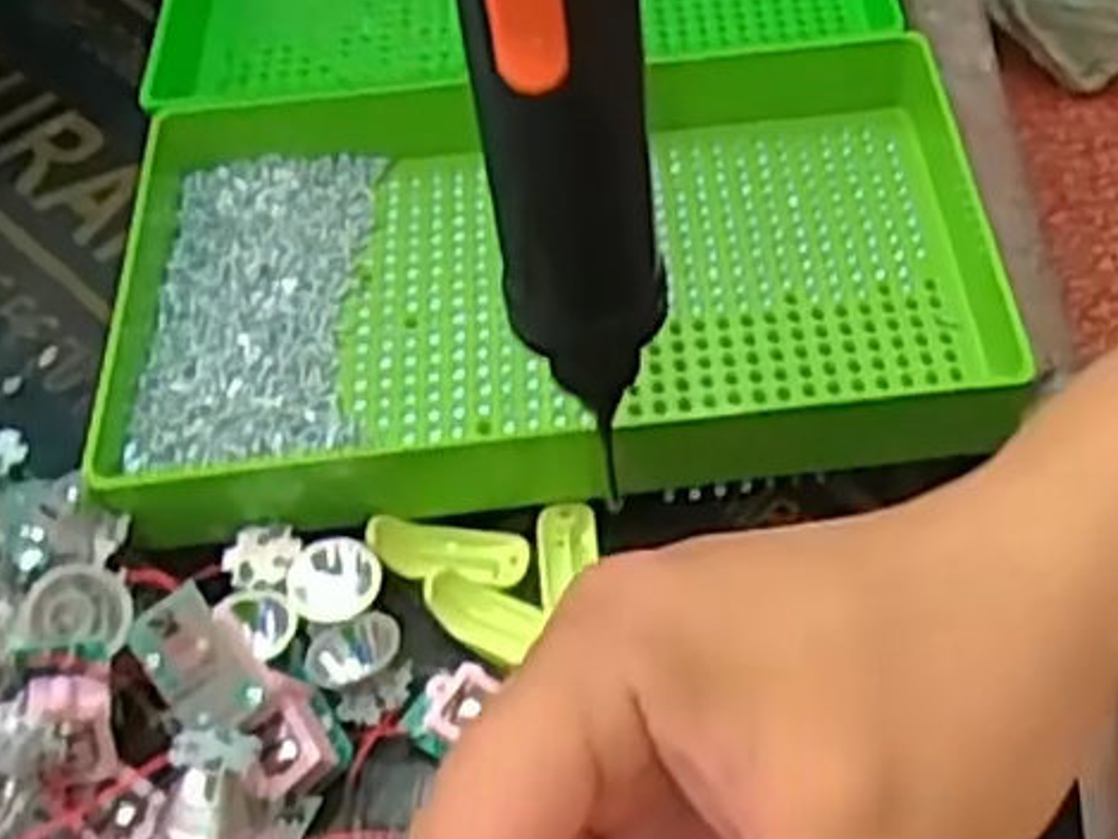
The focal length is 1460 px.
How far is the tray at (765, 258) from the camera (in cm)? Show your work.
Endpoints: (98, 373), (1008, 275)
True size ≈ 27.1 cm
Apparent size = √((1008 − 98)² + (373 − 275)²) = 915 px
Distance = focal length × true size / apparent size = 1460 × 27.1 / 915 = 43.2 cm
